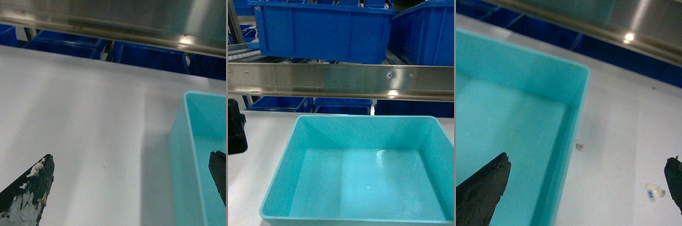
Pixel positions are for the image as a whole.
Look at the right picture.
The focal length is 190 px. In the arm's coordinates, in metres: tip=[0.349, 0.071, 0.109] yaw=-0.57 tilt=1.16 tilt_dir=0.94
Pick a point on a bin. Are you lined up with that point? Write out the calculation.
Bin: at (487, 118)
Going straight down, the gripper lands at: (554, 218)
Gap right in the image ~ -0.129 m
Gap up in the image ~ 0.150 m
Image right, in the arm's axes = (cos(yaw), sin(yaw)) = (cos(-0.57), sin(-0.57)) = (0.842, -0.540)
Image up, in the arm's axes = (-sin(yaw), cos(yaw)) = (0.540, 0.842)
Move = gap right * image right + gap up * image up = -0.129 * (0.842, -0.540) + 0.150 * (0.540, 0.842) = (-0.028, 0.196) m
New position = tip + move = (0.349, 0.071) + (-0.028, 0.196) = (0.321, 0.267) m
Distance to move = sqrt((-0.028)**2 + 0.196**2) = 0.198 m
Lined up (within 0.02 m)? 0.198 >= 0.02, so no
